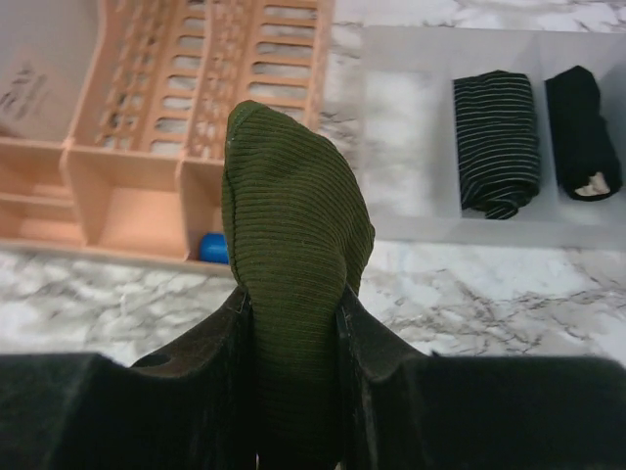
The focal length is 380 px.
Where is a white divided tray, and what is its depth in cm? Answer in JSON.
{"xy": [407, 171], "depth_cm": 34.5}
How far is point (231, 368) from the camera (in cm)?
7.8
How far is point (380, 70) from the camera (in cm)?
36.9
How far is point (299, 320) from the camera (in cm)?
10.9
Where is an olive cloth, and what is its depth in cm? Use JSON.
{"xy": [298, 229], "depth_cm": 11.7}
